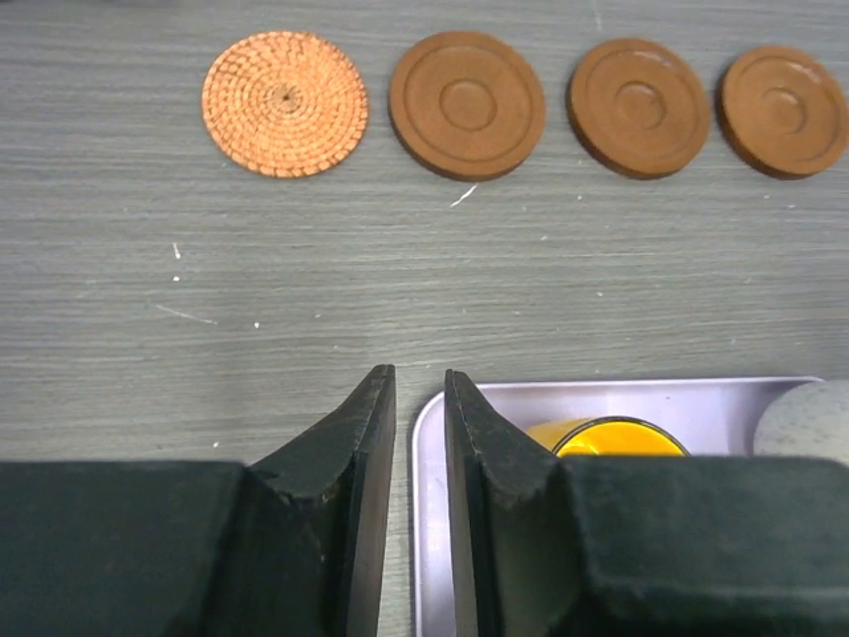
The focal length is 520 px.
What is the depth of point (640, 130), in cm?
37.4
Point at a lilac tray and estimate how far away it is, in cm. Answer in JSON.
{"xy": [711, 414], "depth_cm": 34.5}
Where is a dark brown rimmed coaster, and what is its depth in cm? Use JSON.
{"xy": [638, 106], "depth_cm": 38.1}
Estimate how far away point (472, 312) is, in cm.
33.6
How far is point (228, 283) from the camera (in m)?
0.315
